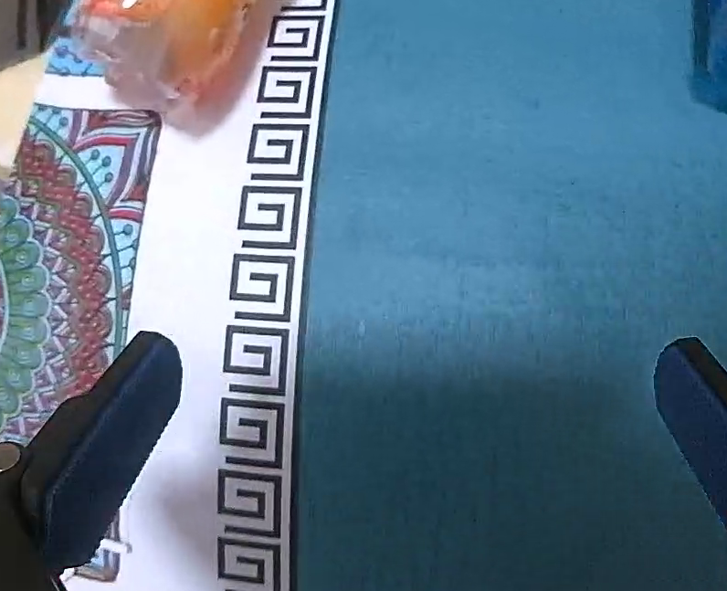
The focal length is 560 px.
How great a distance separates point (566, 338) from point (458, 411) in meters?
0.044

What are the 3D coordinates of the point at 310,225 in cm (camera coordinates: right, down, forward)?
(-1.8, -2.4, 19.2)

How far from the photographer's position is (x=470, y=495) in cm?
17.5

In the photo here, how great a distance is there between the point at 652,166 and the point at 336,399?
14.1 centimetres

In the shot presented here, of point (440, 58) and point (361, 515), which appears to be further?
point (440, 58)

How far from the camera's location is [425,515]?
0.174 m

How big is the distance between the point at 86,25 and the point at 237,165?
74mm

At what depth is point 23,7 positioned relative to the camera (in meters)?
0.444

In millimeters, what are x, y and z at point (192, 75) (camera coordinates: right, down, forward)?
(-58, -70, 170)

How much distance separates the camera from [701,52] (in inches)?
7.62

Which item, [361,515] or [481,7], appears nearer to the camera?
[361,515]

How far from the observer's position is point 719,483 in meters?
0.081

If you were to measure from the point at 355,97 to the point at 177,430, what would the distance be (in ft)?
0.444

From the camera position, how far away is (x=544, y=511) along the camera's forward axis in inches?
6.76

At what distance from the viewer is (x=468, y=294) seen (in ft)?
0.608

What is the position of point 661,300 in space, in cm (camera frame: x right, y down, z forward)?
(10.4, 0.6, 18.0)

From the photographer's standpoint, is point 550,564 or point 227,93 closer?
point 550,564

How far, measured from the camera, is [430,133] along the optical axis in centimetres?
19.5

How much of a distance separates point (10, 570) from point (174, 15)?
16.0 centimetres

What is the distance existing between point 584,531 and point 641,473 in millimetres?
27

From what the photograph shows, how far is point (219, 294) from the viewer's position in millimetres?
190
